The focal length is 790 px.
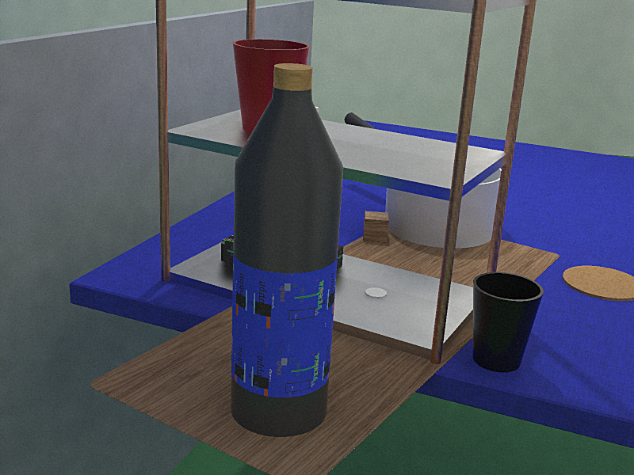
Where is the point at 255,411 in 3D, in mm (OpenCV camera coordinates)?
(-53, 150, 679)

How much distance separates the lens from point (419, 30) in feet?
13.503

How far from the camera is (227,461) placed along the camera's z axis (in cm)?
164.7

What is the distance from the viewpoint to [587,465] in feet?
5.571

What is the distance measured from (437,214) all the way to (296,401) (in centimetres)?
50.2

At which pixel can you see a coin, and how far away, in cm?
(376,292), 93.7 cm

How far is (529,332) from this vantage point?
79.9 cm

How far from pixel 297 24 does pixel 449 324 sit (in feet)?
3.569

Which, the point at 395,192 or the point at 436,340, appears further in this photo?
the point at 395,192

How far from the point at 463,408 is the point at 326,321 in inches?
51.47

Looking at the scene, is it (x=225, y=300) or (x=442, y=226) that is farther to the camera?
(x=442, y=226)

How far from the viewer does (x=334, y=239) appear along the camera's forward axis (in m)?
0.645

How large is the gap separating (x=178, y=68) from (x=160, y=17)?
504 mm

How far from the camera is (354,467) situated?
1.650 meters

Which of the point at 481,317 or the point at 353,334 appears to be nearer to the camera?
the point at 481,317

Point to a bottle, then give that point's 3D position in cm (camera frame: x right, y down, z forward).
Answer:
(284, 263), at (-2.5, 2.0, 62.4)

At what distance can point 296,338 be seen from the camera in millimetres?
651

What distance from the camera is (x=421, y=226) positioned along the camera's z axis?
3.681 ft

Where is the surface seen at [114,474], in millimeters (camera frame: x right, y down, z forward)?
(-359, 421, 1402)
